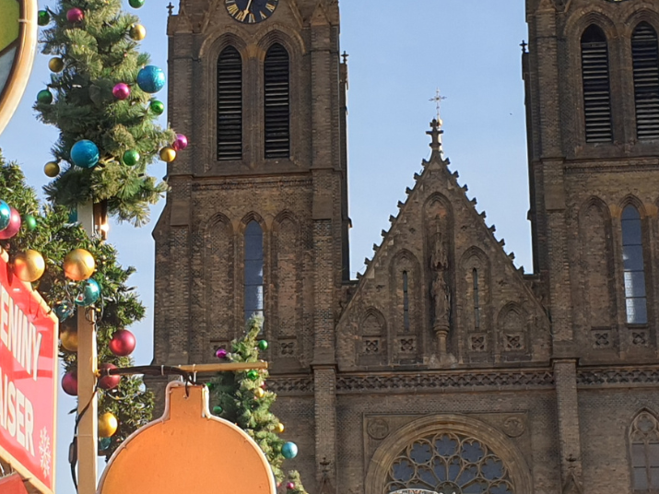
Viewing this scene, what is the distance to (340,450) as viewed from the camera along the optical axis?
158 ft

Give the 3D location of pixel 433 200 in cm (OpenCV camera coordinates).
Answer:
(291, -132, 5164)

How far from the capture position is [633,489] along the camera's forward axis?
1888 inches

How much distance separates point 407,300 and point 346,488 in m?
5.74

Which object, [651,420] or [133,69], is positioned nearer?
[133,69]

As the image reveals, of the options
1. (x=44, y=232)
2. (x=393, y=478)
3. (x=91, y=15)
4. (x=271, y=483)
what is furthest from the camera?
(x=393, y=478)

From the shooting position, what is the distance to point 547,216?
4958cm

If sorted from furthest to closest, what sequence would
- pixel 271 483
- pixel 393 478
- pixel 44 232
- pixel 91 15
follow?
pixel 393 478
pixel 91 15
pixel 44 232
pixel 271 483

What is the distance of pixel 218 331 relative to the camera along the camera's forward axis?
4853cm

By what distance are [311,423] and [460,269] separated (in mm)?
6221

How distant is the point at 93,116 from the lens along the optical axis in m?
12.1

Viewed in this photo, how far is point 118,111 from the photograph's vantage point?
39.7ft

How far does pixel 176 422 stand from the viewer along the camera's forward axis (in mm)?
8800

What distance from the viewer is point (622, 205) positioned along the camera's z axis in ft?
164

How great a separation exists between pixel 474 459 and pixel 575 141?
30.1ft

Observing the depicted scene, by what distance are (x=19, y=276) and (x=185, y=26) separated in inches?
1644

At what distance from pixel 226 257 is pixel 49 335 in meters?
38.5

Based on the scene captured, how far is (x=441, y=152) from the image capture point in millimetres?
52219

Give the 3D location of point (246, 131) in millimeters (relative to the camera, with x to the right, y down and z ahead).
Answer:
(-2321, -3242, 50624)

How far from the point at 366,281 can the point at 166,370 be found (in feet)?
132

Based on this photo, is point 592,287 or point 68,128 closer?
point 68,128

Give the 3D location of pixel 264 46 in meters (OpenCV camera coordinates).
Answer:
(-1.86, -5.70, 51.38)
